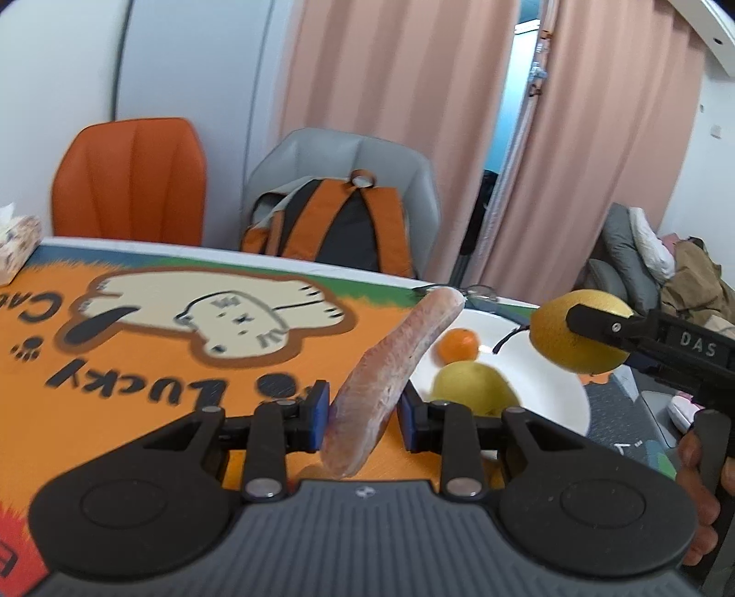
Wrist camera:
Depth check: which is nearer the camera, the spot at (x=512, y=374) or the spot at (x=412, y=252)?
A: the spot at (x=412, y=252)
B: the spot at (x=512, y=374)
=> B
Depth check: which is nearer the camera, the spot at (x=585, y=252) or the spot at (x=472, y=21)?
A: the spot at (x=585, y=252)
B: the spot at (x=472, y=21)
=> B
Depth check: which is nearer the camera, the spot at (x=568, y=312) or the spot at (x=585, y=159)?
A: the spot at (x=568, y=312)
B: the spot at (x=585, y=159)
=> A
